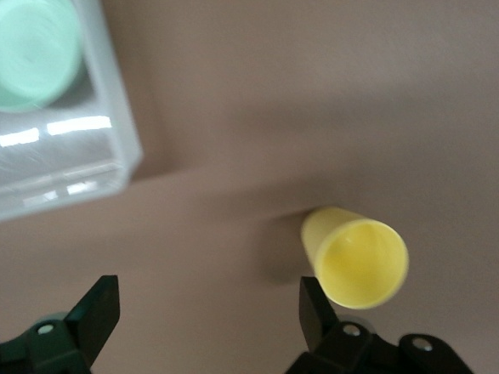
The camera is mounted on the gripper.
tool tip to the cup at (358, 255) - 8 inches
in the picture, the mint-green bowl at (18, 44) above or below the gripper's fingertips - above
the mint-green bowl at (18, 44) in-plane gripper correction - left: 7 inches, up: 7 inches
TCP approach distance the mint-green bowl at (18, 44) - 6 inches
